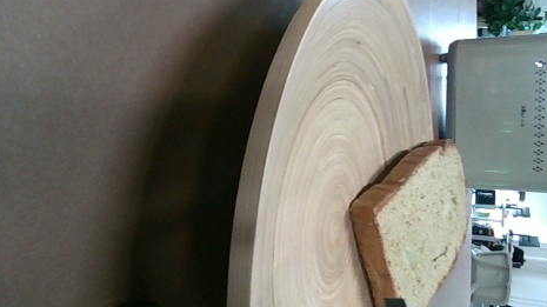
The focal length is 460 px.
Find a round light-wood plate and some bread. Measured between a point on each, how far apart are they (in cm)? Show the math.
Round light-wood plate: at (345, 99), depth ≈ 27.2 cm
Bread: at (409, 219), depth ≈ 32.8 cm
Difference across the image ≈ 9.6 cm
Depth difference = 32.8 - 27.2 = 5.6 cm
Straight-line distance = √(difference across the image² + depth difference²) = √(9.6² + 5.6²) = 11.1 cm
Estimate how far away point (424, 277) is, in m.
0.34
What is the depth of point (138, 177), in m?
0.15
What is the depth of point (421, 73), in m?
0.37
